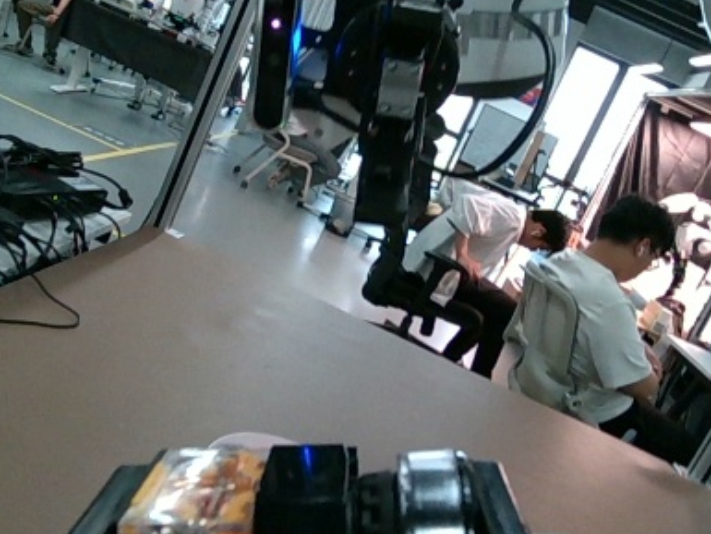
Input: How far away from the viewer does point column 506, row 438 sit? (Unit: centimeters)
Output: About 119.4 cm
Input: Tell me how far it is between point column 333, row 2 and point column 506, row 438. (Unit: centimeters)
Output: About 94.7 cm
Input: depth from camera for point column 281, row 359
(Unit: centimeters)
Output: About 109.9 cm
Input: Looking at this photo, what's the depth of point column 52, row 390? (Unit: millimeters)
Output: About 770 mm
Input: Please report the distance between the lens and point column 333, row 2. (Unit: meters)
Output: About 0.391 m
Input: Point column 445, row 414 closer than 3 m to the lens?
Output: Yep
